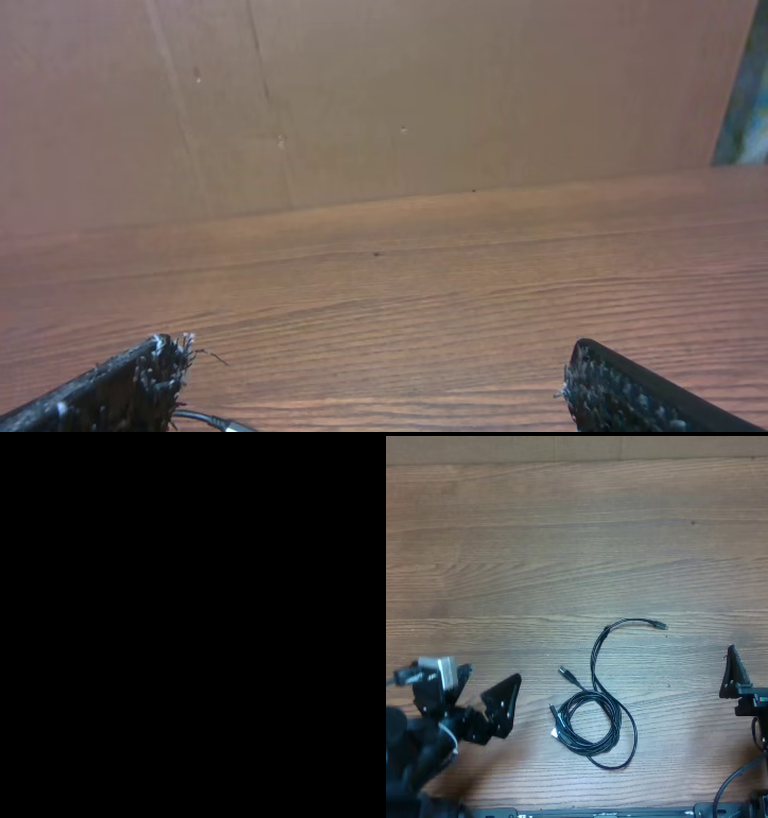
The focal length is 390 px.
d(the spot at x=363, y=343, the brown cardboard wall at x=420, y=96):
0.366 metres
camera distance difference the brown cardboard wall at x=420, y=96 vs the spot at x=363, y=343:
0.215 metres
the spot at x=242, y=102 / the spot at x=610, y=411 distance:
0.597 metres
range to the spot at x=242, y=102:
0.578 metres
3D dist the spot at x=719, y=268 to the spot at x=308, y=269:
0.431 metres
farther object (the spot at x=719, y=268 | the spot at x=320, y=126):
the spot at x=320, y=126
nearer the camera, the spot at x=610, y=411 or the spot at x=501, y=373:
the spot at x=610, y=411
